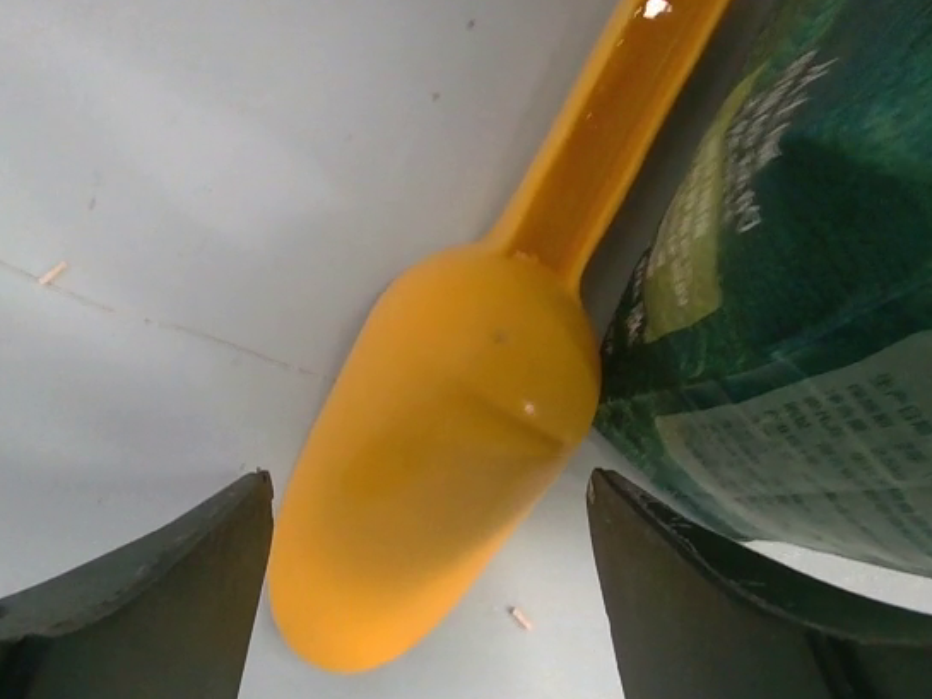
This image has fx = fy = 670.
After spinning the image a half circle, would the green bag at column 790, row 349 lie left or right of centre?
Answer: left
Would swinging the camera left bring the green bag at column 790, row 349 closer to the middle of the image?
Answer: no
